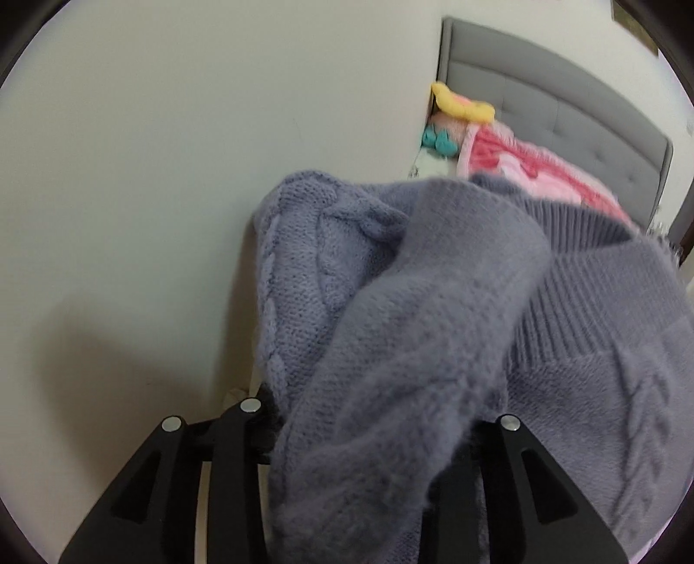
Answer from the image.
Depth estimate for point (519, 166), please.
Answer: The depth of point (519, 166) is 75 centimeters.
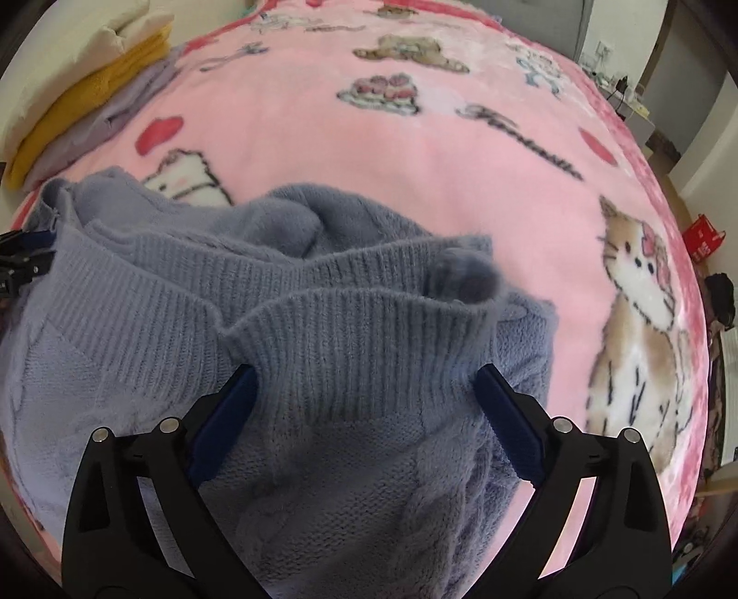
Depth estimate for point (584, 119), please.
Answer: The depth of point (584, 119) is 32 centimeters.
